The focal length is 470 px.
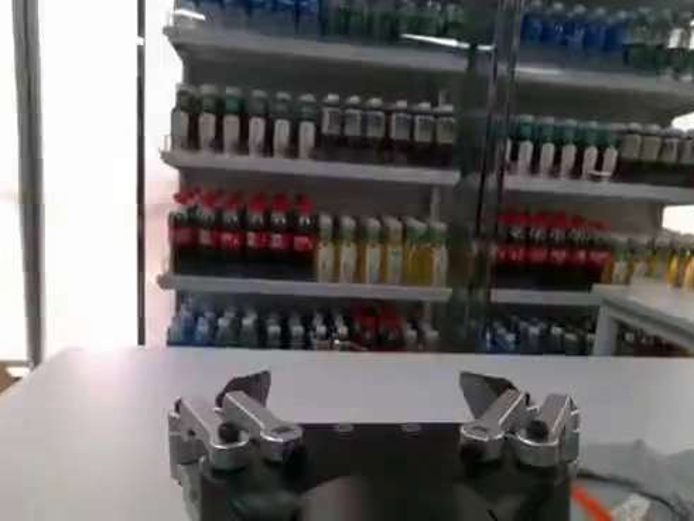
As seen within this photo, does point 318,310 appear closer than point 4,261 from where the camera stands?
Yes

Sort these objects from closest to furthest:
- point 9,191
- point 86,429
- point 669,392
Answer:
point 86,429, point 669,392, point 9,191

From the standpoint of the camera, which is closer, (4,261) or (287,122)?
(287,122)

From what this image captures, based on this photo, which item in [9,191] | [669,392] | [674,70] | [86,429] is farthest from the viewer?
[9,191]

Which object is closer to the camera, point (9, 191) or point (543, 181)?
point (543, 181)

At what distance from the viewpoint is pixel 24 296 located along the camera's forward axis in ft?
6.22

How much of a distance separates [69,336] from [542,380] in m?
1.98

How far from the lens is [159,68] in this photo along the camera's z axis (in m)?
1.76

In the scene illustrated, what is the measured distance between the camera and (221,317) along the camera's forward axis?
1430 mm

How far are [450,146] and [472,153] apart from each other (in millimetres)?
112

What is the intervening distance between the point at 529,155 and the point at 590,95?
36.1 centimetres

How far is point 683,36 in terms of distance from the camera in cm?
156.2

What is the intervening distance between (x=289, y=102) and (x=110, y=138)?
923mm

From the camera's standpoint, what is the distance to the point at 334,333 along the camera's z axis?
4.883 ft

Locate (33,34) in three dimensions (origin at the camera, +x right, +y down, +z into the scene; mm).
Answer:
(-1205, -866, 1772)

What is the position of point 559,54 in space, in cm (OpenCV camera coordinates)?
(68.6, -66.5, 151.6)

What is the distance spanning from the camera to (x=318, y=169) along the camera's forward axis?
4.537ft

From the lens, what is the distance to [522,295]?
1.47 meters

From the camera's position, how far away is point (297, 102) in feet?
4.62

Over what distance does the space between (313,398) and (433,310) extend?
3.784ft

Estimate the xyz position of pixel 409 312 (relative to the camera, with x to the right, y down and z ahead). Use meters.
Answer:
(0.222, 0.184, 1.663)

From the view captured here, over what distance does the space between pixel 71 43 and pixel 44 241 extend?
797 millimetres

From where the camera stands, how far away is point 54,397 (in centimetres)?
48.4
